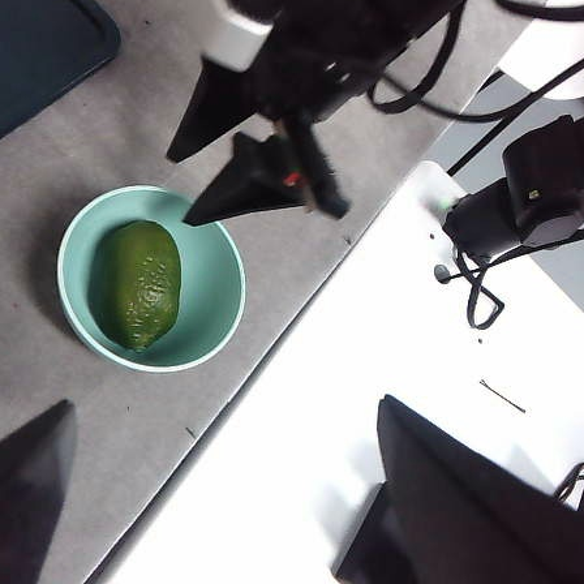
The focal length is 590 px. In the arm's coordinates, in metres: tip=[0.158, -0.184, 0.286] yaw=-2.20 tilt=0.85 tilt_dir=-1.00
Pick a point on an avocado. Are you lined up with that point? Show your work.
Avocado: at (142, 283)
Where the gripper would land if it went straight down: (58, 494)
Error right in the image ≈ 0.030 m
Error up in the image ≈ 0.118 m
Image right, in the arm's axes = (cos(yaw), sin(yaw)) = (cos(-2.20), sin(-2.20)) = (-0.589, -0.808)
Image up, in the arm's axes = (-sin(yaw), cos(yaw)) = (0.808, -0.589)
Move = error right × image right + error up × image up = 0.030 × (-0.589, -0.808) + 0.118 × (0.808, -0.589) = (0.078, -0.094) m
New position = tip + move = (0.158, -0.184) + (0.078, -0.094) = (0.236, -0.278) m
Length of the move = √(0.078² + (-0.094)²) = 0.122 m
Lined up (within 0.02 m)? 0.122 ≥ 0.02, so no
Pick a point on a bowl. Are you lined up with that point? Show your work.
Bowl: at (213, 263)
Where the gripper would land if it went straight down: (58, 494)
Error right in the image ≈ 0.083 m
Error up in the image ≈ 0.148 m
Image right, in the arm's axes = (cos(yaw), sin(yaw)) = (cos(-2.20), sin(-2.20)) = (-0.589, -0.808)
Image up, in the arm's axes = (-sin(yaw), cos(yaw)) = (0.808, -0.589)
Move = error right × image right + error up × image up = 0.083 × (-0.589, -0.808) + 0.148 × (0.808, -0.589) = (0.071, -0.154) m
New position = tip + move = (0.158, -0.184) + (0.071, -0.154) = (0.229, -0.338) m
Length of the move = √(0.071² + (-0.154)²) = 0.170 m
Lined up (within 0.02 m)? 0.170 ≥ 0.02, so no
